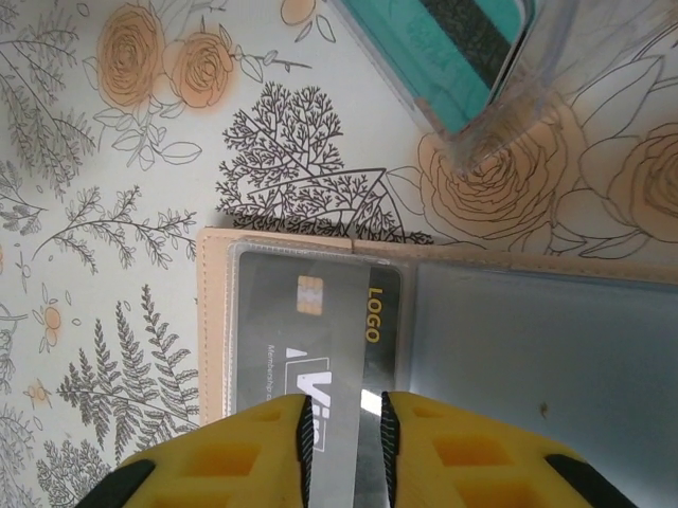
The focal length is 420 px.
Counting sideways only, which of the grey credit card at (307, 329) or the blue-grey pocket at (530, 360) sits farther from the right side of the frame?
Answer:
The grey credit card.
Which direction, right or left, do you sweep the blue-grey pocket at (530, 360) to get it farther from the gripper, as the camera sees it?
Answer:
Right.
